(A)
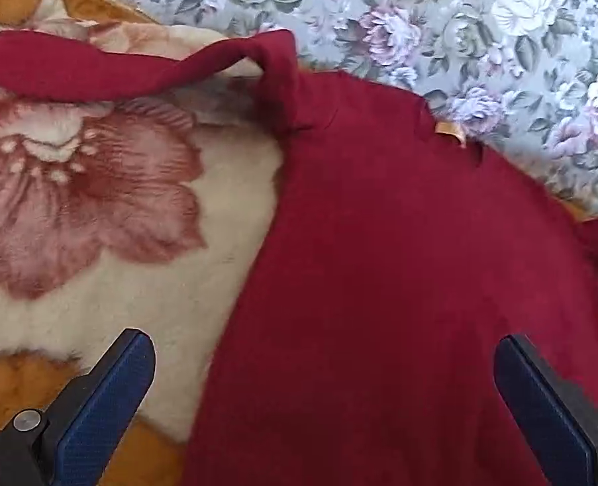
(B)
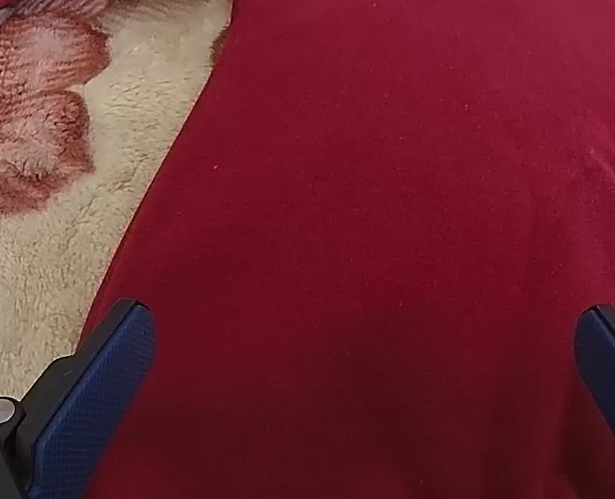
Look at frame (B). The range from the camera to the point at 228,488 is 13.4 cm.
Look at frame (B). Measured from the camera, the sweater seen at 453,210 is 17.6 cm away.
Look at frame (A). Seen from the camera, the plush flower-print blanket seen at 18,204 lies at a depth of 20.0 cm.
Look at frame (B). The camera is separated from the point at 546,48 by 23.0 cm.
